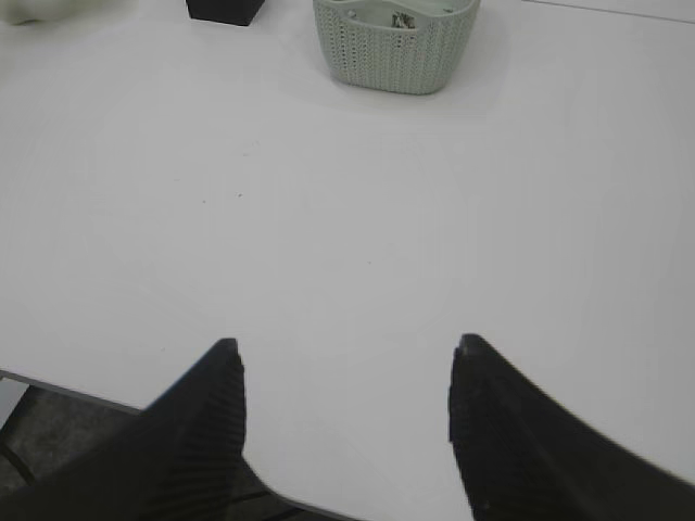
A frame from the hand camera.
Question: On which side, left or right, of the fingers is the basket near (396, 46)?
Answer: Right.

Question: Tell me the along-axis distance from the gripper's tips to the basket near (396, 46). In cm, please.
Answer: Approximately 40.7 centimeters.

Question: How far above or below the gripper's pointing line does the basket near (396, 46) sit in the in-hand camera in cm?
Answer: 3.3 centimeters up.

